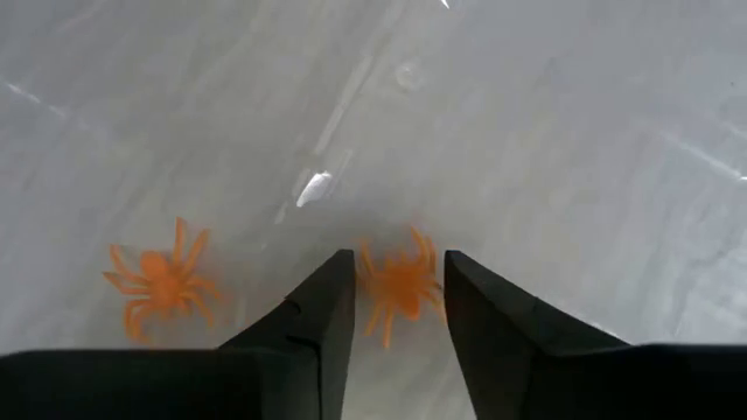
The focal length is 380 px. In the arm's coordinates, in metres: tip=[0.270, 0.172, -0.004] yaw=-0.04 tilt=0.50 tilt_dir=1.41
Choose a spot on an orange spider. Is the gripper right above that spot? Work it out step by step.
Orange spider: at (399, 286)
Going straight down, the gripper lands at: (405, 272)
Gap right in the image ≈ -0.002 m
Gap up in the image ≈ -0.004 m
Image right, in the arm's axes = (cos(yaw), sin(yaw)) = (cos(-0.04), sin(-0.04)) = (0.999, -0.040)
Image up, in the arm's axes = (-sin(yaw), cos(yaw)) = (0.040, 0.999)
Move = gap right × image right + gap up × image up = -0.002 × (0.999, -0.040) + (-0.004) × (0.040, 0.999) = (-0.002, -0.004) m
New position = tip + move = (0.270, 0.172) + (-0.002, -0.004) = (0.268, 0.168) m
Distance to move = √((-0.002)² + (-0.004)²) = 0.004 m
Lined up (within 0.02 m)? 0.004 < 0.02, so yes
